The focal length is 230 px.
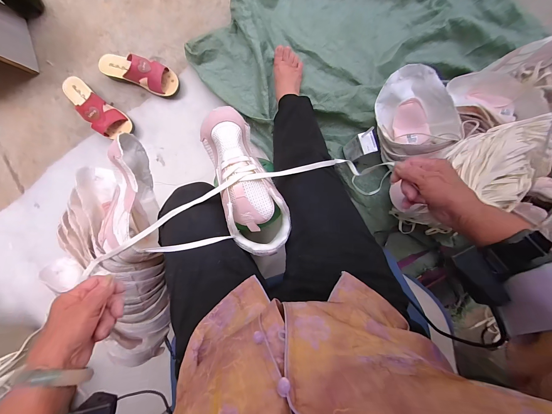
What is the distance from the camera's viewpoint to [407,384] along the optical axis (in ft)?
0.570

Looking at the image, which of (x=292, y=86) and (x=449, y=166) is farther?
(x=292, y=86)

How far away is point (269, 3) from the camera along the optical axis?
2.251 feet

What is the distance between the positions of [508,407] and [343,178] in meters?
0.593

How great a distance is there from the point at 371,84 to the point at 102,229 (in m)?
0.752

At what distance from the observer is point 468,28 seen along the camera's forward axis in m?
0.661

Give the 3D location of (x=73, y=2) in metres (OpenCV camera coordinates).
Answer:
(-0.598, -0.606, 0.689)

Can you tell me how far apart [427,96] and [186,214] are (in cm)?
63.6

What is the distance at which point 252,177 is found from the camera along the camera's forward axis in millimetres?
359

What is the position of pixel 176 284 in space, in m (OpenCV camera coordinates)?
(-0.149, 0.116, 0.347)

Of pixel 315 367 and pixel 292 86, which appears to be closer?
pixel 315 367

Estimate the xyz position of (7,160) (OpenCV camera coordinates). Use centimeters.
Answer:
(-80.2, -13.8, 69.6)

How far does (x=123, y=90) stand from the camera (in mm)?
700

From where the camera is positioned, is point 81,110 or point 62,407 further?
point 81,110

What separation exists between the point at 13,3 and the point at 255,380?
44.42 inches

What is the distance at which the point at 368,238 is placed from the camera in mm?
393

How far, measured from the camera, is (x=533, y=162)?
0.540m

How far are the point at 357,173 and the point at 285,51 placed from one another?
439 mm

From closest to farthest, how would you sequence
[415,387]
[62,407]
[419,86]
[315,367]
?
[415,387] → [315,367] → [62,407] → [419,86]

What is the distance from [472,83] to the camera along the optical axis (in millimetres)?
582

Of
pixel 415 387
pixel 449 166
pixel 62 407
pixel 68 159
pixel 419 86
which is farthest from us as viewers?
pixel 68 159

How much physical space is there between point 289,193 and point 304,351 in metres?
0.238

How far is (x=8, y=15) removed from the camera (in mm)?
653
